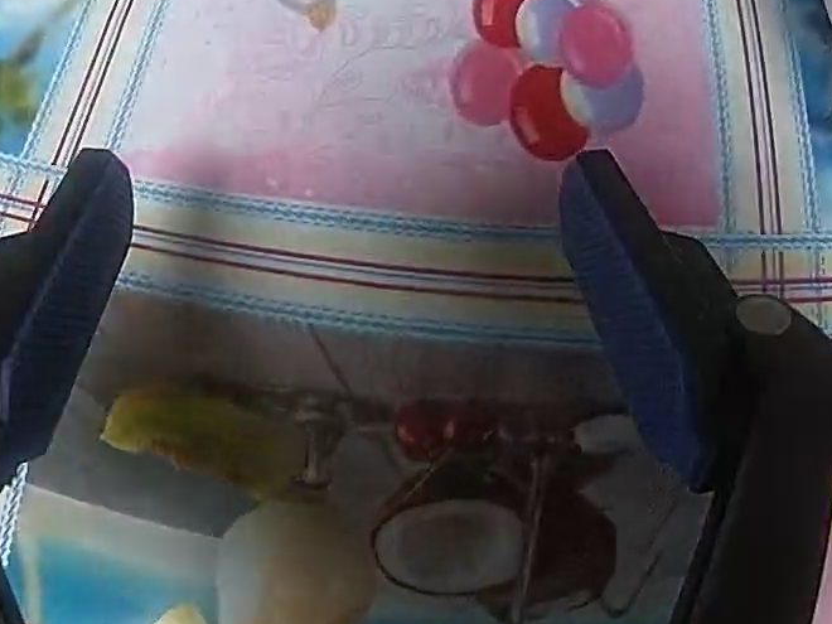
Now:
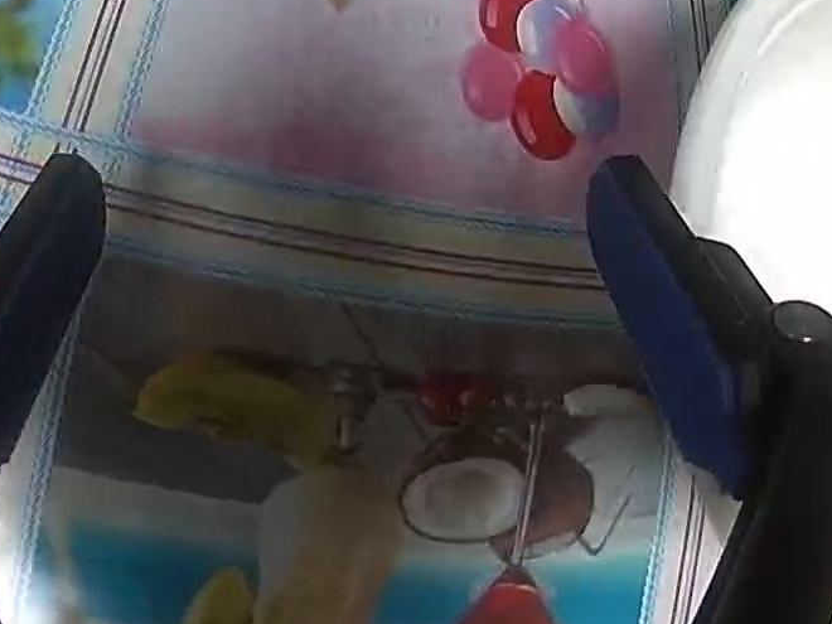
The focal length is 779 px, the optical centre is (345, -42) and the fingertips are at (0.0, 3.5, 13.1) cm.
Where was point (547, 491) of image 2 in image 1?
[554, 540]
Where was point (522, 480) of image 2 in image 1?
[521, 527]
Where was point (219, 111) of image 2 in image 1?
[200, 139]
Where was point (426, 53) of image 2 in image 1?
[413, 60]
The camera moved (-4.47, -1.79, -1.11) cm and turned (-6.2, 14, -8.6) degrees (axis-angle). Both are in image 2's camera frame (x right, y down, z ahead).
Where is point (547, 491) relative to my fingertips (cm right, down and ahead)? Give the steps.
In image 1: (554, 540)
Lens distortion: noticeable, but triangulation still works here
With the camera's turn undone = (554, 540) rotated by (6.2, -14, 8.6) degrees = (277, 417)
Shift in x = 277 - 547 = -270 px
Pixels from centre = 277 - 345 = -68 px
Depth = (focal length × move right - pixels from centre × move ahead) / shift = (779 × (-4.47) - (-68) × (-1.11)) / (-270) = (-3482.13 - 75.48) / (-270) = -3557.61 / (-270) = 13.2 cm
Right of the camera ≈ 4.3 cm
Down from the camera ≈ 11.2 cm
Offset = (right, down, depth) - fingertips = (4.3, 11.2, 13.2) - (0.0, 3.5, 13.1) = (4.3, 7.7, 0.1) cm
Between the fingers? no
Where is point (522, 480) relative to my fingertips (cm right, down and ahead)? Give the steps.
In image 1: (521, 527)
Lens distortion: noticeable, but triangulation still works here
With the camera's turn undone = (521, 527) rotated by (6.2, -14, 8.6) degrees = (249, 406)
Shift in x = 249 - 522 = -273 px
Pixels from centre = 249 - 345 = -96 px
Depth = (focal length × move right - pixels from centre × move ahead) / shift = (779 × (-4.47) - (-96) × (-1.11)) / (-273) = (-3482.13 - 106.56) / (-273) = -3588.69 / (-273) = 13.1 cm
Right of the camera ≈ 3.7 cm
Down from the camera ≈ 10.7 cm
Offset = (right, down, depth) - fingertips = (3.7, 10.7, 13.1) - (0.0, 3.5, 13.1) = (3.7, 7.2, 0.0) cm
Between the fingers? no
